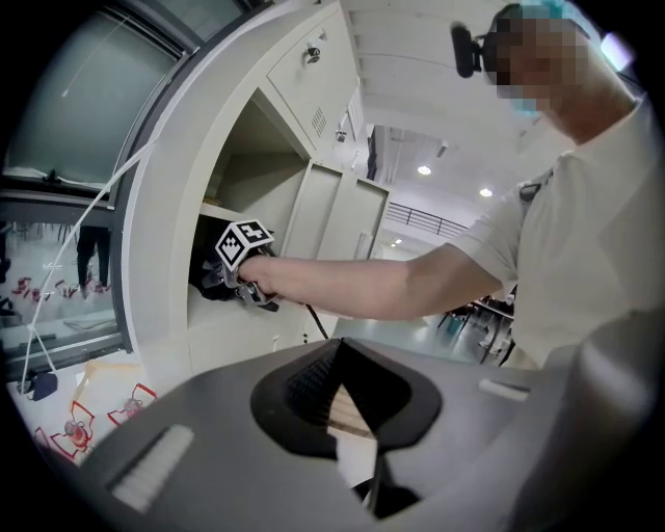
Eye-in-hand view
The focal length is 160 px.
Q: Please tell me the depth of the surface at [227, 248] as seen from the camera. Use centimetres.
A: The surface at [227, 248] sits about 26.0 cm away.
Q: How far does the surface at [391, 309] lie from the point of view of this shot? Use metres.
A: It's roughly 0.240 m from the lens.
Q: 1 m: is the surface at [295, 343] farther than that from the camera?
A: No
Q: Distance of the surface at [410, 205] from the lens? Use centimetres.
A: I'd say 550.6 cm.
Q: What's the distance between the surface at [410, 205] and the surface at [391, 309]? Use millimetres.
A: 6456 mm
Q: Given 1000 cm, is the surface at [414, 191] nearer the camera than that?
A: Yes
